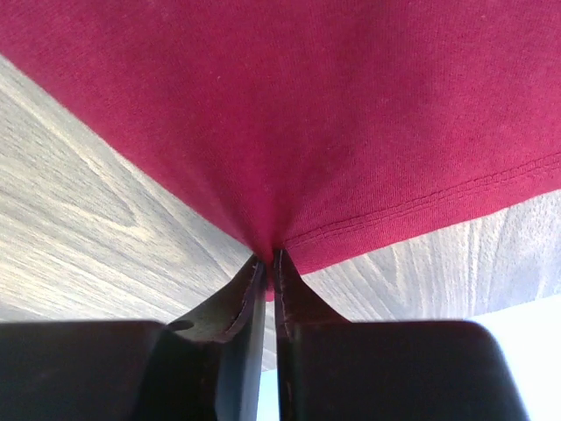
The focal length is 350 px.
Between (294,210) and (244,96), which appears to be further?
(294,210)

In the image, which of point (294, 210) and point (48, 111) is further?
point (294, 210)

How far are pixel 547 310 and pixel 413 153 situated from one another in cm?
21.2

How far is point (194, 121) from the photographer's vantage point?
0.101m

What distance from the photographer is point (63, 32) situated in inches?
3.08

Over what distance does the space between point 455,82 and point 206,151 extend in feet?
0.253

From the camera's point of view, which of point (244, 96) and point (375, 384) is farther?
point (244, 96)

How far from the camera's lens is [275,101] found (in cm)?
10.0

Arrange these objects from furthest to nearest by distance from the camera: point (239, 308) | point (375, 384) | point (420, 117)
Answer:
point (420, 117)
point (239, 308)
point (375, 384)

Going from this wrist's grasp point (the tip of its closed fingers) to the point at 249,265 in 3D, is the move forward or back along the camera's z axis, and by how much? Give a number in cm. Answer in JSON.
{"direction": "back", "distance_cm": 2.6}

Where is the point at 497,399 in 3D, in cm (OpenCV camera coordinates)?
(1.8, 1.6, 2.9)

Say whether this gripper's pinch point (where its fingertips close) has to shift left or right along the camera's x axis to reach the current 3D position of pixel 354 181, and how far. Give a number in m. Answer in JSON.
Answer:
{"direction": "right", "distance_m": 0.031}

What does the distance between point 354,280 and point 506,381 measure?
0.481 ft

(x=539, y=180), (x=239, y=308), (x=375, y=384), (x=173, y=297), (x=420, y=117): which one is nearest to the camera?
(x=375, y=384)

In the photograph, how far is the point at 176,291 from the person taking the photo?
0.554ft

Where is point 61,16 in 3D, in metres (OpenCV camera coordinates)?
(-0.049, -0.044, 0.076)

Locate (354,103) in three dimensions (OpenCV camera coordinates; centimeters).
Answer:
(2.1, -3.3, 10.3)

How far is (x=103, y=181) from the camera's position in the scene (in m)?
0.112

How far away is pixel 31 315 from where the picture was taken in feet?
0.557

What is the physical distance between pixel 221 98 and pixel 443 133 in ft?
0.237

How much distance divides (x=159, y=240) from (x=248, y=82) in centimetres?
7.5

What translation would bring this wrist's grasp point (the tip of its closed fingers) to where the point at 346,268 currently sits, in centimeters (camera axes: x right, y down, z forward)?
(3.6, 0.8, 1.8)

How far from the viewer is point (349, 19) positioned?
0.278ft

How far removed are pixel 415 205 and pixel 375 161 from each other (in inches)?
1.19

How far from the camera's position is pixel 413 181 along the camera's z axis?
12.8 cm

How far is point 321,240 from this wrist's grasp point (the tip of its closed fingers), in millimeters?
23

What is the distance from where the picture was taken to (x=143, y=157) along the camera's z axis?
107 millimetres
